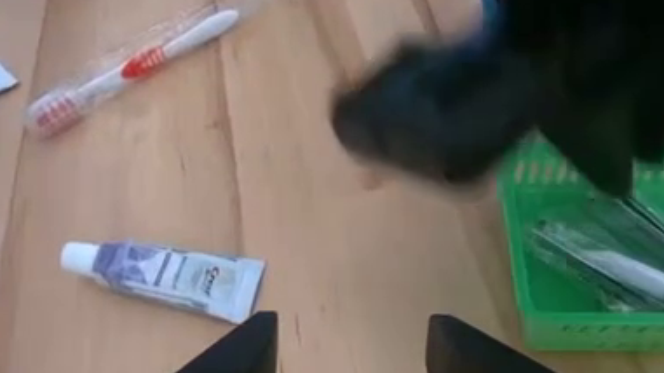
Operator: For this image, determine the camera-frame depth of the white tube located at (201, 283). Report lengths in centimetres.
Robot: That's 27.8 cm.
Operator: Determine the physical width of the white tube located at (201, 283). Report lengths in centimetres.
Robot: I'd put it at 2.7 cm.
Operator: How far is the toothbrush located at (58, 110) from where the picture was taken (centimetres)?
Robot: Somewhere near 36.4 cm.
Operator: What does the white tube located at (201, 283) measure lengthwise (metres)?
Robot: About 0.101 m.
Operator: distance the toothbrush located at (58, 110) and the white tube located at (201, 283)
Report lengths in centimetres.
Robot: roughly 17.3 cm
